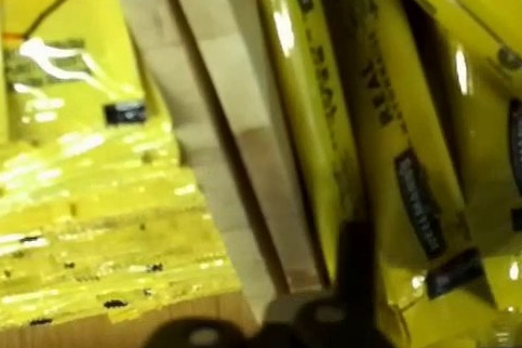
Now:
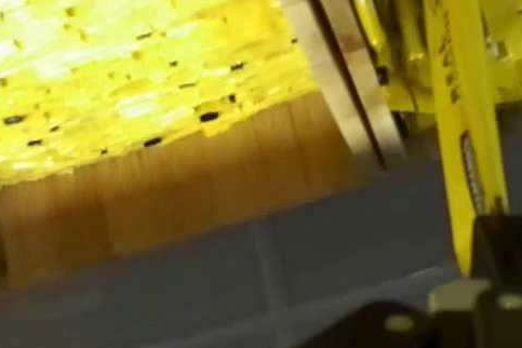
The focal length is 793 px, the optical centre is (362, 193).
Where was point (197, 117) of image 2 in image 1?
[99, 303]
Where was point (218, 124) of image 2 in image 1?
[127, 311]
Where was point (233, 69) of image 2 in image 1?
[150, 269]
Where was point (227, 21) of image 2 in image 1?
[146, 229]
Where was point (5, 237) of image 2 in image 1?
out of view
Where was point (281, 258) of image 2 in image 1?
out of view
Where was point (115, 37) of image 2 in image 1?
out of view
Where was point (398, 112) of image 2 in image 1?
hidden
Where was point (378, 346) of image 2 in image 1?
on the gripper
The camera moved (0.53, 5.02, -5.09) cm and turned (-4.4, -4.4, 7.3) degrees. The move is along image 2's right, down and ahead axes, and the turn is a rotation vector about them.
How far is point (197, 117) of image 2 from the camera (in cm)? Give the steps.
In image 1: (99, 303)
Lens distortion: small
With the camera's turn undone = (99, 303) rotated by (4.4, 4.4, -7.3) degrees = (179, 268)
Parallax in y = 268 − 117 = 151 px
Pixels from centre = 268 − 193 = 75 px
Depth = (focal length × move down − pixels from centre × move ahead) ÷ parallax = (793 × 5.02 − 75 × (-5.09)) ÷ 151 = (3980.86 − (-381.75)) ÷ 151 = 4362.61 ÷ 151 = 28.9 cm
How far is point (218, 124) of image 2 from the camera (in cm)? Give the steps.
In image 1: (127, 311)
Lens distortion: small
With the camera's turn undone = (127, 311) rotated by (4.4, 4.4, -7.3) degrees = (206, 272)
Parallax in y = 272 − 124 = 148 px
Pixels from centre = 272 − 193 = 79 px
Depth = (focal length × move down − pixels from centre × move ahead) ÷ parallax = (793 × 5.02 − 79 × (-5.09)) ÷ 148 = (3980.86 − (-402.11)) ÷ 148 = 4382.97 ÷ 148 = 29.6 cm
